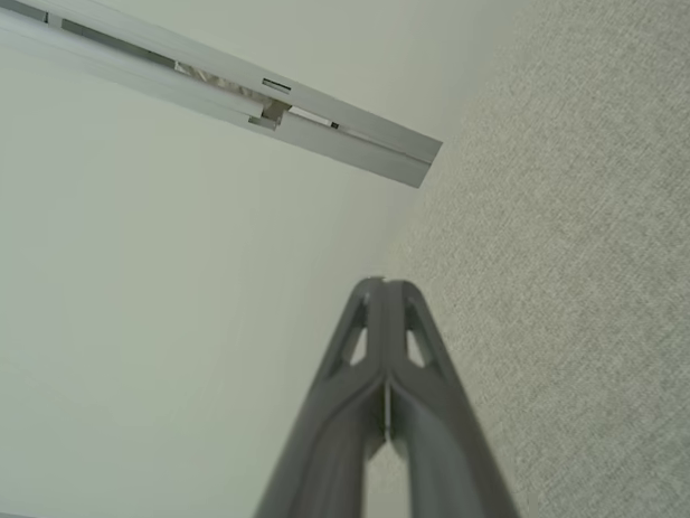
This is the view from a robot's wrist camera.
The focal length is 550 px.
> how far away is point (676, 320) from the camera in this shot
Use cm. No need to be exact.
approx. 17cm
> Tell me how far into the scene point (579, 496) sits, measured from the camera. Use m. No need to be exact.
approx. 0.19m
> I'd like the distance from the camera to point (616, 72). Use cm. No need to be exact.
approx. 23cm
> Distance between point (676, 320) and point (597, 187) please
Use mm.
approx. 71mm
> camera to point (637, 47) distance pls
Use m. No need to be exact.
approx. 0.22m
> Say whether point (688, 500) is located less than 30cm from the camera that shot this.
yes
